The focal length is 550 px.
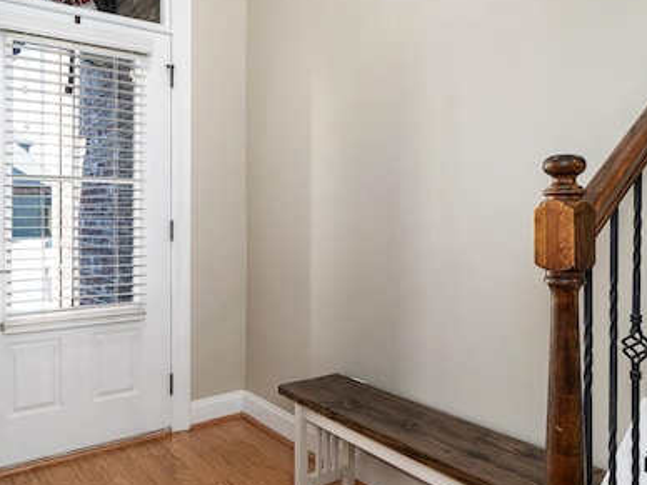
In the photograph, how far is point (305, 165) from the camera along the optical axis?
2.82 metres

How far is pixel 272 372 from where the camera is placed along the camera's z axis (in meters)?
3.13

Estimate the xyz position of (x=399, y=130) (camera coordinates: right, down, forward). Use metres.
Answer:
(0.31, -0.46, 2.25)

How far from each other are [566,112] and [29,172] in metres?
2.37

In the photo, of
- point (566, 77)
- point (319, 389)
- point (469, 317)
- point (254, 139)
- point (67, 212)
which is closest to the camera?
point (566, 77)

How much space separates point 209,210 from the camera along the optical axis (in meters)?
3.22

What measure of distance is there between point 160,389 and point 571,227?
2613mm

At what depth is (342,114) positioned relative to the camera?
2.56 m

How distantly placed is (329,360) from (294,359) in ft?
1.04

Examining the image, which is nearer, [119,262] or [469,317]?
[469,317]

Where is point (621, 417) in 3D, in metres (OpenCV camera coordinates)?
(0.84, 0.49, 1.56)

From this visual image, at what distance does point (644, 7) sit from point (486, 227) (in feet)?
2.57

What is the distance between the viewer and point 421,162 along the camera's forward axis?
7.09 ft

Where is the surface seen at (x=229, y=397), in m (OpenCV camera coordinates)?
(-0.57, 0.93, 3.32)

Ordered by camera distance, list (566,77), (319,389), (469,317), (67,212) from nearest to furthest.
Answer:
(566,77) → (469,317) → (319,389) → (67,212)

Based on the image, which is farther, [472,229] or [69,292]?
[69,292]

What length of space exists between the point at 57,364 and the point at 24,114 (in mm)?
1242

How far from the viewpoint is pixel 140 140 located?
2.97 metres

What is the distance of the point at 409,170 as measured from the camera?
2214 millimetres

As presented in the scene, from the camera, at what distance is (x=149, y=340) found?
9.96ft

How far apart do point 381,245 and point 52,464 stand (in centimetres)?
194

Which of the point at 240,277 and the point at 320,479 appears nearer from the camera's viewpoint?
the point at 320,479

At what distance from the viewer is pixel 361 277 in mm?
2491
